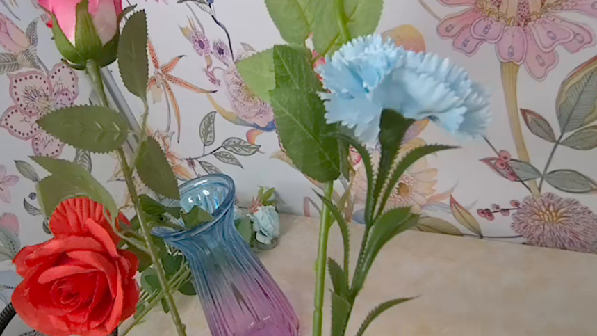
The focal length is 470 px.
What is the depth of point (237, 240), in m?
0.516
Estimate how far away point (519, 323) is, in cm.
49.2
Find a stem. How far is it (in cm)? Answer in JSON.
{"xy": [92, 69], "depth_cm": 29.7}
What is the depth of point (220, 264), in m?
0.503
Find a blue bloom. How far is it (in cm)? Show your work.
Pixel: (374, 77)
Endpoints: (325, 92), (473, 83)
Size in the image = √((473 − 325)² + (92 − 83)²) = 148 px
Physical size ≈ 5.6 cm
Depth = focal length × physical size / size in the image = 470 × 5.6 / 148 = 17.8 cm
